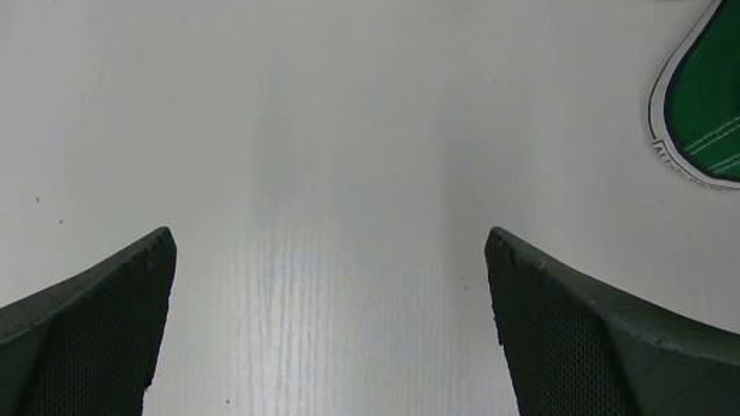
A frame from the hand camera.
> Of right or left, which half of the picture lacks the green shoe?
left
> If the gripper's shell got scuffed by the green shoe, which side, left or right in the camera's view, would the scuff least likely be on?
left
